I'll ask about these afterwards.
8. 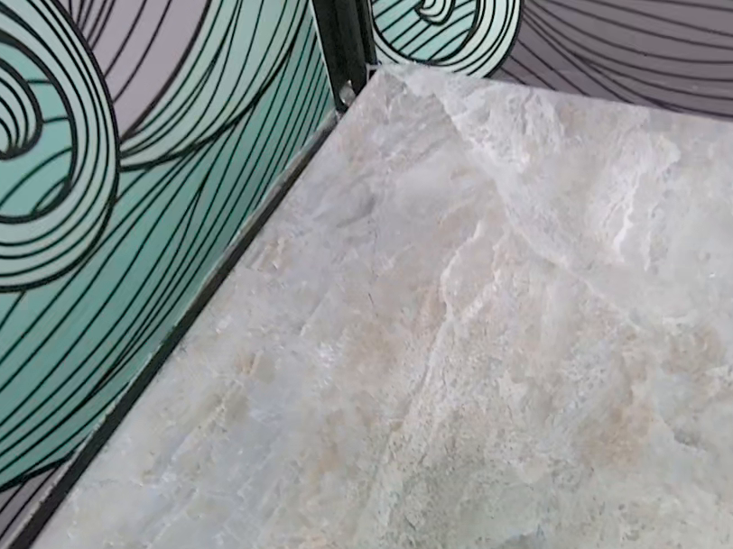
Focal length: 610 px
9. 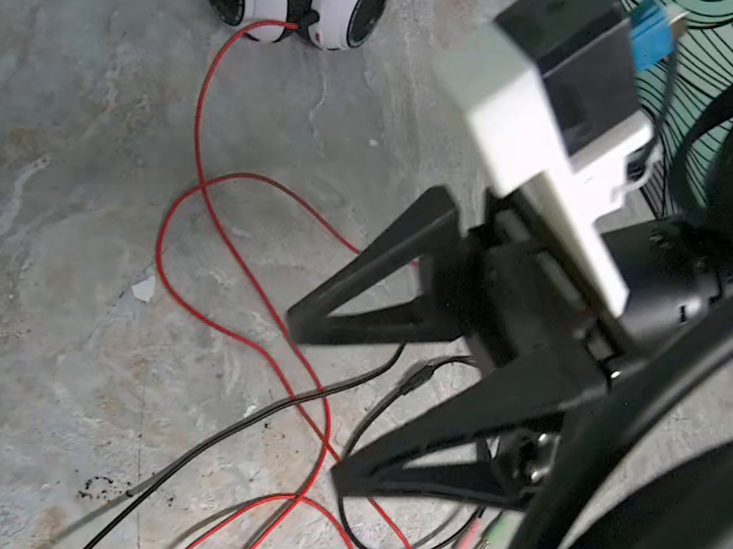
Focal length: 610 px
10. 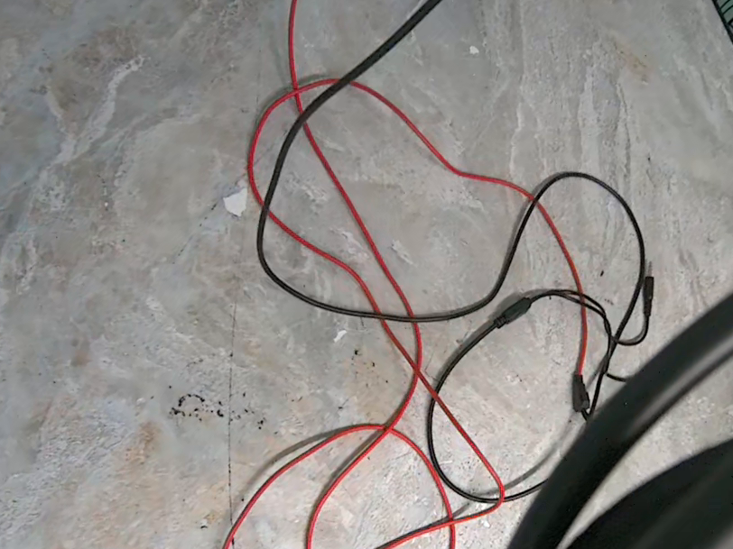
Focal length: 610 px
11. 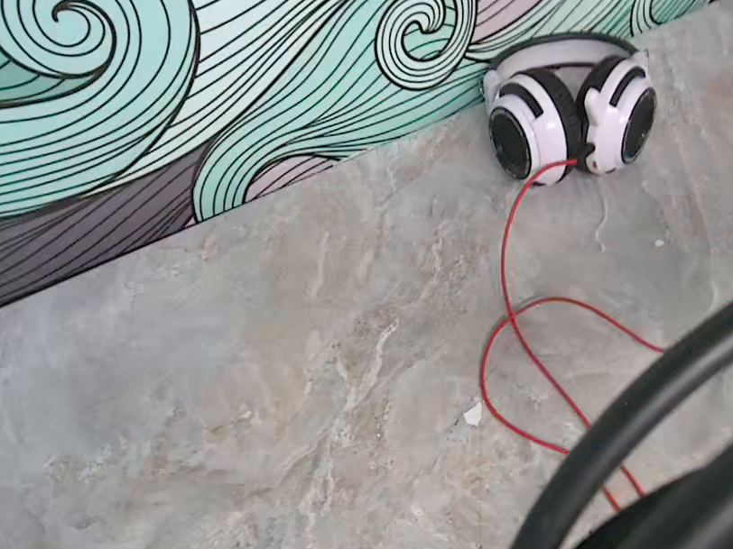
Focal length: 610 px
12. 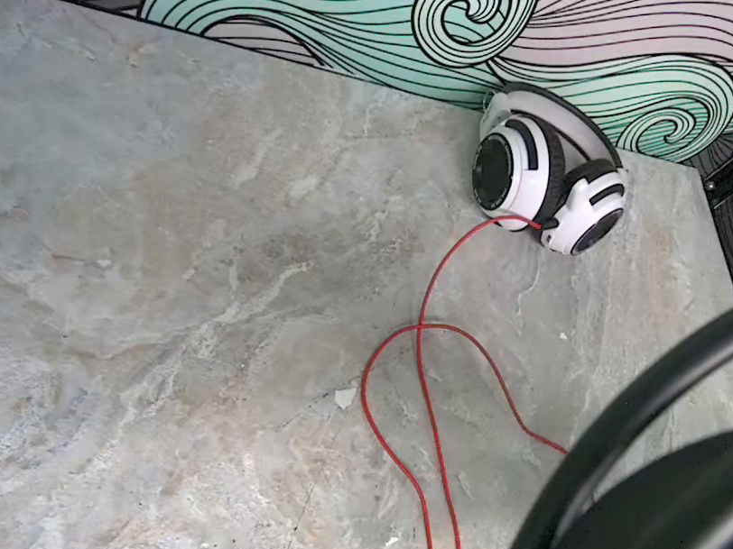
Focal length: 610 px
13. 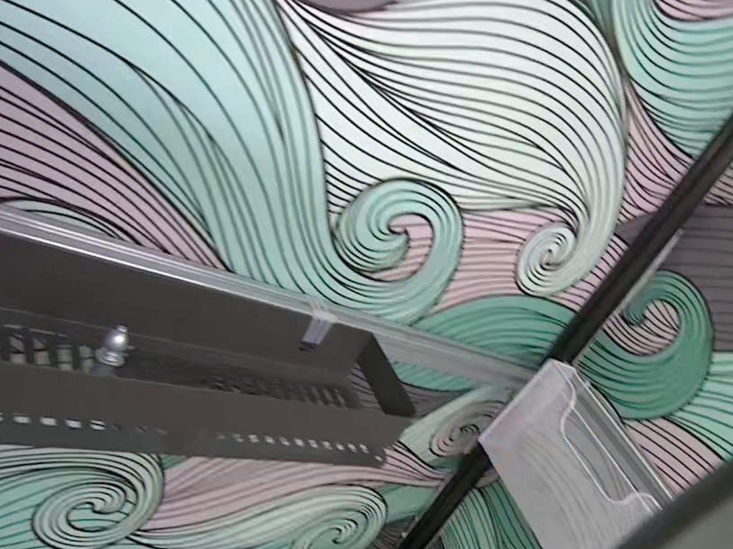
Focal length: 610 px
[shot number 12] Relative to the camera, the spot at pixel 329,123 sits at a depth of 61 cm.
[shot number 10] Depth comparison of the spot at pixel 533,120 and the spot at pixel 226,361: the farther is the spot at pixel 533,120.
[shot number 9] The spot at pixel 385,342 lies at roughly 26 cm from the camera.
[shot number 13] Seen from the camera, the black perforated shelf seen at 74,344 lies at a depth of 50 cm.
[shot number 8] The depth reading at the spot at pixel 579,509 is 23 cm.
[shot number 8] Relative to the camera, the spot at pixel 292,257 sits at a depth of 36 cm.
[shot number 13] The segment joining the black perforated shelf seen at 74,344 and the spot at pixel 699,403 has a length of 64 cm.
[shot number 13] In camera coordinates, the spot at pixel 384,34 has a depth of 52 cm.
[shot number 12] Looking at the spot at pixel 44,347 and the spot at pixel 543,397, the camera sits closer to the spot at pixel 44,347.
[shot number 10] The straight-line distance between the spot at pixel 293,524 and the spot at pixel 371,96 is 31 cm.
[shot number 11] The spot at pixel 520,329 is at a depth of 53 cm.
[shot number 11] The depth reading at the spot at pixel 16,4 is 52 cm.
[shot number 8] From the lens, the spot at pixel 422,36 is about 49 cm away.
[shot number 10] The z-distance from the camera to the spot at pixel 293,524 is 40 cm.
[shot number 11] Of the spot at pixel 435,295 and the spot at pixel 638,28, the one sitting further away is the spot at pixel 638,28.
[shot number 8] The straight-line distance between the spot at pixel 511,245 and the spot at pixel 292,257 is 12 cm.
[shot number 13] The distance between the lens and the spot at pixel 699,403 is 67 cm.
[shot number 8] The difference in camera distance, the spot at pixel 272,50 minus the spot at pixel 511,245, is 11 cm.
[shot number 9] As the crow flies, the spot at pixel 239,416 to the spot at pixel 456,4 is 51 cm.
